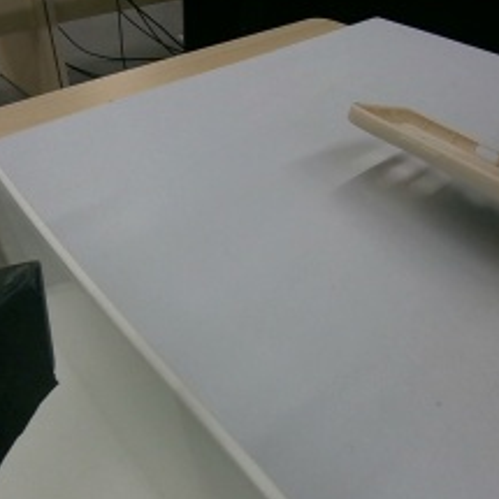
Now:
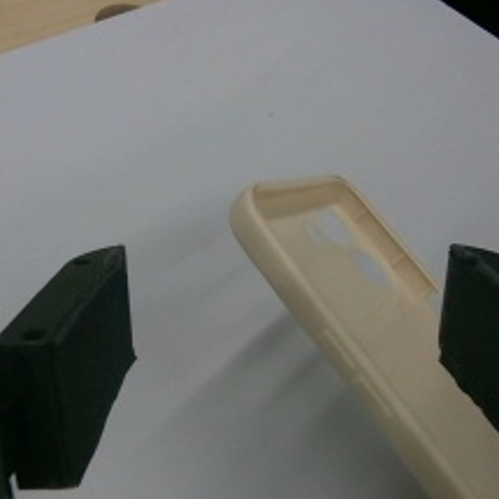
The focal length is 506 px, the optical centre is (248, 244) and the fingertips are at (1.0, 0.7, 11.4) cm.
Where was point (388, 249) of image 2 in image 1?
[446, 135]
